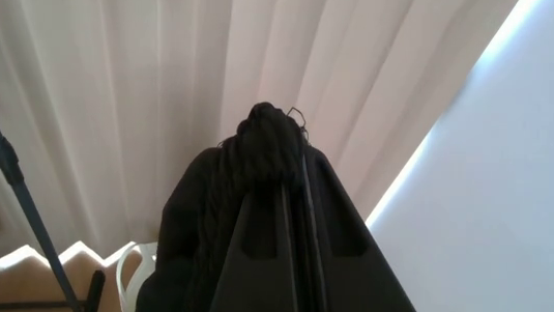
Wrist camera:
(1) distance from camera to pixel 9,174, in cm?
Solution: 58.8
